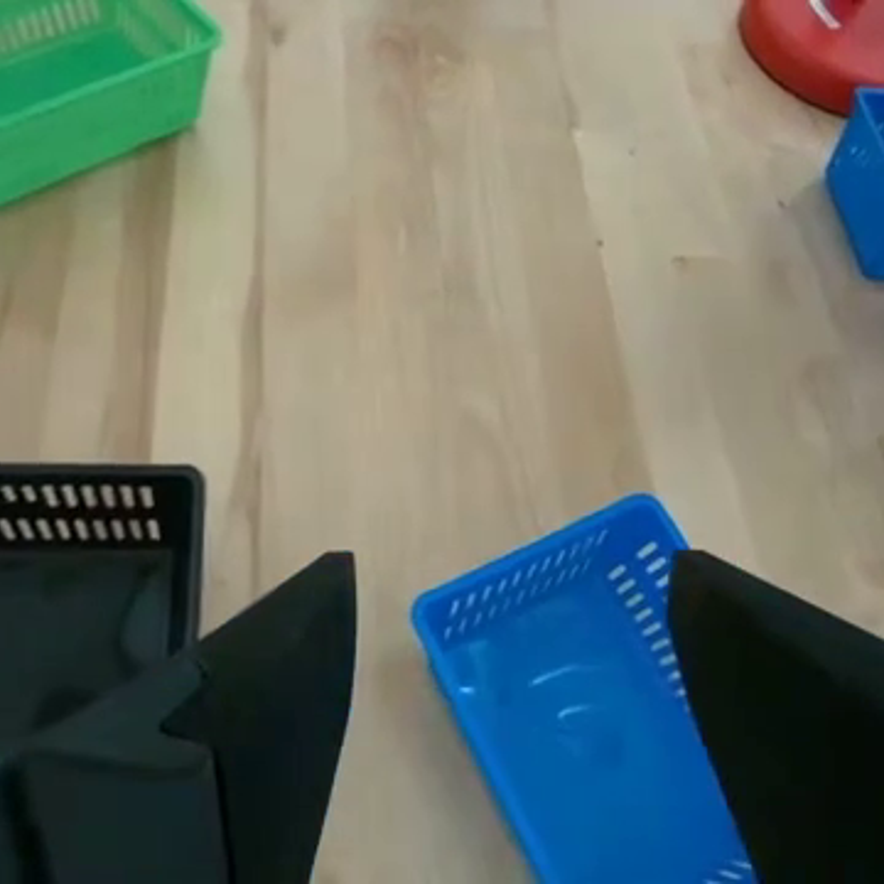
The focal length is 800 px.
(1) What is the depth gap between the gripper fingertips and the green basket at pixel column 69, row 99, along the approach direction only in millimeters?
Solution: 298 millimeters more.
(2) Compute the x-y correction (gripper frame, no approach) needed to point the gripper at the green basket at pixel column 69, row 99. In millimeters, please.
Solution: The offset is 180 millimeters to the left and 78 millimeters up.
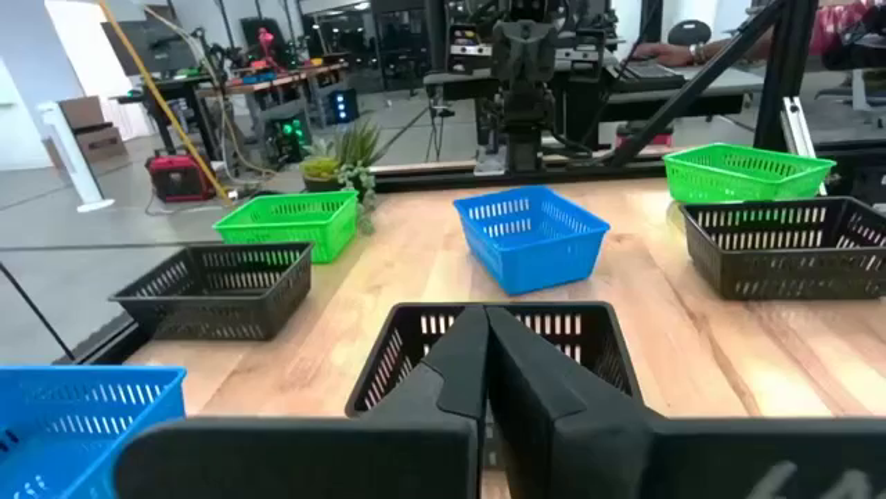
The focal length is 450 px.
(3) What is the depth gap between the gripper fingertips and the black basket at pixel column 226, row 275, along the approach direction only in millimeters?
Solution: 342 millimeters more.
